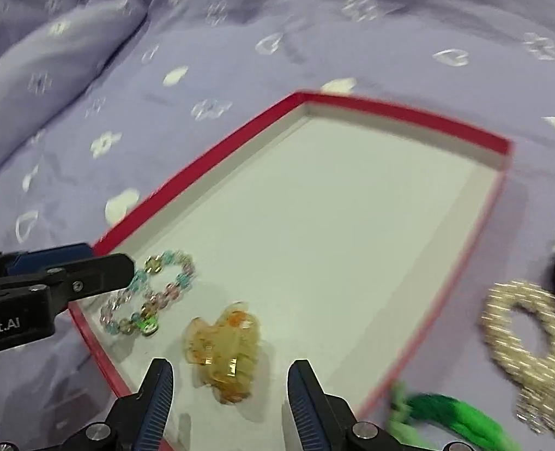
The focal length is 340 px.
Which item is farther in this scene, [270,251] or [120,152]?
[120,152]

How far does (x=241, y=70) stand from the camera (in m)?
0.408

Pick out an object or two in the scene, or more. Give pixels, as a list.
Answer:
- pearl bracelet [534,343]
- green band [460,425]

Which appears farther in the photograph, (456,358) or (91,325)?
(91,325)

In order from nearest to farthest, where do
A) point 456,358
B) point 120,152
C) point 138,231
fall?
1. point 456,358
2. point 138,231
3. point 120,152

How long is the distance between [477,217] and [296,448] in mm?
177

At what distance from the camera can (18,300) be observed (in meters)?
0.083

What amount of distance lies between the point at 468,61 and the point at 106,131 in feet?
1.494

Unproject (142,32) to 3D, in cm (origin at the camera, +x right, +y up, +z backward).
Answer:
(-25.8, 41.8, -58.3)

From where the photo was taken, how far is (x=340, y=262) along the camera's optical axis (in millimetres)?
197

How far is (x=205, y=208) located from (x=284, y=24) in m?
0.325

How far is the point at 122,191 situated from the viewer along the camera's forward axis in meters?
0.300

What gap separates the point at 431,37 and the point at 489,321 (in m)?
0.352

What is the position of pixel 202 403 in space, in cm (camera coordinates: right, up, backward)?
(-3.6, -8.9, -14.9)

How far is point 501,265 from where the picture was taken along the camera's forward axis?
17.0 cm

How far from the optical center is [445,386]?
131 mm

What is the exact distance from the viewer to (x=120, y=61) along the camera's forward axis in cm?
56.3

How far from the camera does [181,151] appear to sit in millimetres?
320
